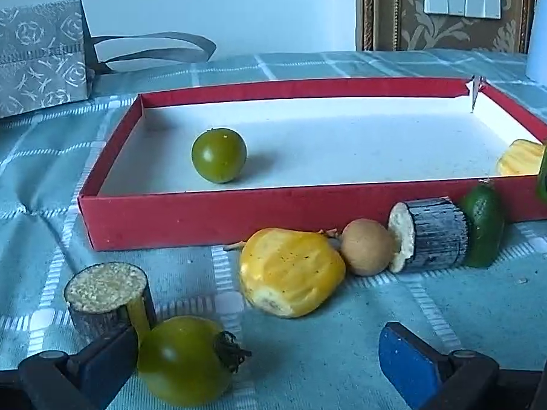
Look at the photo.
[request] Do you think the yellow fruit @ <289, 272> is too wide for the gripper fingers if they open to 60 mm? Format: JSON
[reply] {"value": false}
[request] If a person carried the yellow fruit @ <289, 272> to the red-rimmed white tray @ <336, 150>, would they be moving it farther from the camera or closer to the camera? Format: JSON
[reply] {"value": "farther"}
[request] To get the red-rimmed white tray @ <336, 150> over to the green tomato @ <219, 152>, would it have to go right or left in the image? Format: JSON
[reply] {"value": "left"}
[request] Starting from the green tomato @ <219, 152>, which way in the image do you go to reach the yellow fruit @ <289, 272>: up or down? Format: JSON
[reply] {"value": "down"}
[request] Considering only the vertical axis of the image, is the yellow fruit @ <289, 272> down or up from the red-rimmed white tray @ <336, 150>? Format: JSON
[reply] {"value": "down"}
